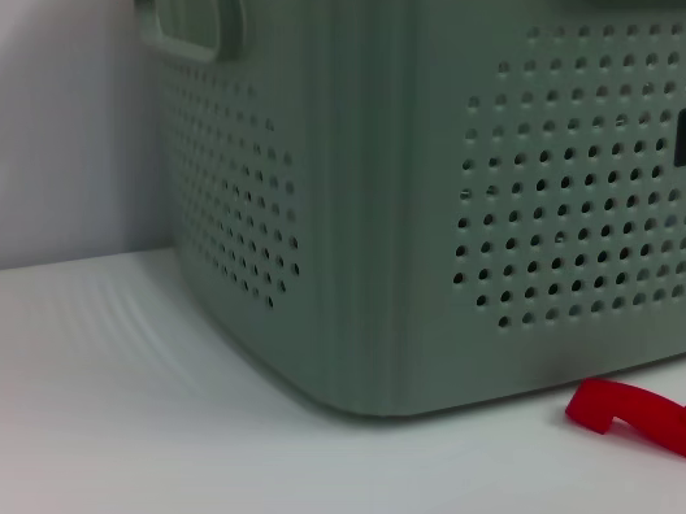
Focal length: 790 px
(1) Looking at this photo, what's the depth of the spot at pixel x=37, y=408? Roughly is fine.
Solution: 31 cm
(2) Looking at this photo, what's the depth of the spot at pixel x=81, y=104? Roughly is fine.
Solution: 46 cm
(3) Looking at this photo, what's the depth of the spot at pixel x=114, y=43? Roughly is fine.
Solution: 45 cm
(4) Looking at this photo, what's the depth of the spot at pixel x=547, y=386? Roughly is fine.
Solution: 31 cm
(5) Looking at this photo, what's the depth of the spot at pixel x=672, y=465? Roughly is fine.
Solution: 28 cm
